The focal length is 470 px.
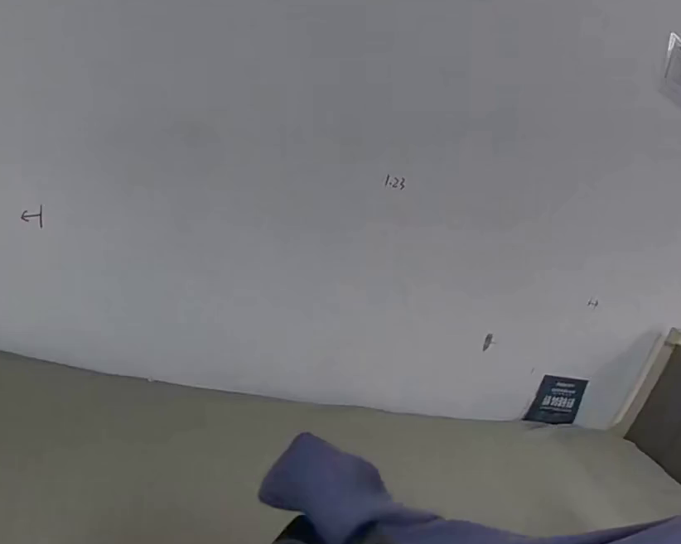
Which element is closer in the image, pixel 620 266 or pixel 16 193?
pixel 16 193

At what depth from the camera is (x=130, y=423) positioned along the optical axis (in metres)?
0.703

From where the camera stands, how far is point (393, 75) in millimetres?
794

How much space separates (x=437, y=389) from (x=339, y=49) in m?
0.739

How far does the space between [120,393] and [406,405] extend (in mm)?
607

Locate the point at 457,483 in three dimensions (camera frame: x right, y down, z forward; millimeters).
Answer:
(220, 390, 796)

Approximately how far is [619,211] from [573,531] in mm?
721

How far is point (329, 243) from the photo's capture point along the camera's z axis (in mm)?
867

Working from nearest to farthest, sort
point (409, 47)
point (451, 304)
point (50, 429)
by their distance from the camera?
point (50, 429) → point (409, 47) → point (451, 304)

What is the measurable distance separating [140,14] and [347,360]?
2.490 ft

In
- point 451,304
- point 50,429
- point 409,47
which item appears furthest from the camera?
point 451,304

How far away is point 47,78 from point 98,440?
611mm

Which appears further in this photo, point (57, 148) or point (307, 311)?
point (307, 311)

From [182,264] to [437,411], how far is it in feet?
2.151

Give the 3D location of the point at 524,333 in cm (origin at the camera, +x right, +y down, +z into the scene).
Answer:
(43.0, 13.7, 103.5)

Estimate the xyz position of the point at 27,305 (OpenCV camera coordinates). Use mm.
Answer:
(-596, 49, 769)

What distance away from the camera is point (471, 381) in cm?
104.4

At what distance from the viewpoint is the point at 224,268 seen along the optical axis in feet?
2.748

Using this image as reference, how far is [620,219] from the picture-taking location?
99.5cm

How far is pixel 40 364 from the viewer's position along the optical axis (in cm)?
75.9

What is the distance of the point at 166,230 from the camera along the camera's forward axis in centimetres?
79.5

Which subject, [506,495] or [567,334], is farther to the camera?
[567,334]

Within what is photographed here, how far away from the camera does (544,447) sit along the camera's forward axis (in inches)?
39.20
